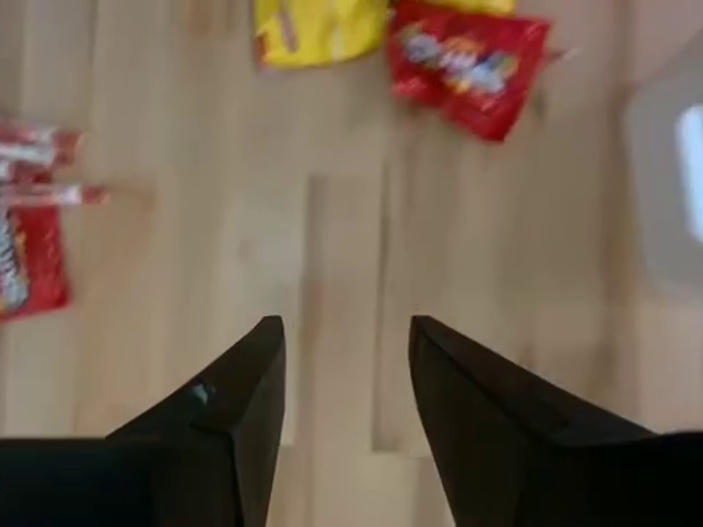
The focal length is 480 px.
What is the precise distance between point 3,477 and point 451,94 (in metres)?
0.26

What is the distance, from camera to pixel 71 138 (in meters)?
0.27

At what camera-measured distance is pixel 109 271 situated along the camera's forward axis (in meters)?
0.27

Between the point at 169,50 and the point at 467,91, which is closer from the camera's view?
the point at 467,91

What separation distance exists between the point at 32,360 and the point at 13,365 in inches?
0.50

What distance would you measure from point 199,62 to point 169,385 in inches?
7.49

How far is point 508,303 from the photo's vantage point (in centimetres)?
27.1

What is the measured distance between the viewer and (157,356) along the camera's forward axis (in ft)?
0.89

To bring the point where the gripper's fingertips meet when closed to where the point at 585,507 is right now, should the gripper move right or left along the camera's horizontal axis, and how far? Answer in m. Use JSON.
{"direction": "right", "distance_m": 0.025}

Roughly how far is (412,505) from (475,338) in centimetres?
10.0

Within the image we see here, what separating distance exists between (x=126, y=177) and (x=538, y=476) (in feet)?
0.89

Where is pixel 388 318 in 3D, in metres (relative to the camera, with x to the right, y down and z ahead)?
(0.020, 0.031, 0.271)

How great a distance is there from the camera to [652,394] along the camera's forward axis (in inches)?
10.64

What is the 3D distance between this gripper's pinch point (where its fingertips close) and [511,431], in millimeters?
46

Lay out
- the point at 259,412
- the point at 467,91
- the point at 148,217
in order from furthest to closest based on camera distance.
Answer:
1. the point at 148,217
2. the point at 467,91
3. the point at 259,412

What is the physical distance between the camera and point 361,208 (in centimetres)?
27.1

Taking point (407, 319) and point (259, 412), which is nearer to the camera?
point (259, 412)

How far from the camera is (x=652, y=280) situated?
26.4 cm

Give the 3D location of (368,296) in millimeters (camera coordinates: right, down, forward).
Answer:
(9, 18, 271)

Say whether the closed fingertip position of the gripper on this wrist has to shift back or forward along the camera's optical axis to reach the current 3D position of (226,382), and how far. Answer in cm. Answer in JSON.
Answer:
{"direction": "back", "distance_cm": 3.8}

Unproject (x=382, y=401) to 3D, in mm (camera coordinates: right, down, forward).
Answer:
(17, 78, 270)

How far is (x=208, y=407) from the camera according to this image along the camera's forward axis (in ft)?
0.21

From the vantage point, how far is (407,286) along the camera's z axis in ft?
0.89

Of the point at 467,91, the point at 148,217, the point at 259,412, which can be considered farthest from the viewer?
the point at 148,217

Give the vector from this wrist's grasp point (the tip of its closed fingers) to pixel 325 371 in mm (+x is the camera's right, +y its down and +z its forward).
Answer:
(-17, 43, 161)

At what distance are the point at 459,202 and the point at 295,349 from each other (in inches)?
4.86

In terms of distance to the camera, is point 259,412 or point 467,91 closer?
point 259,412
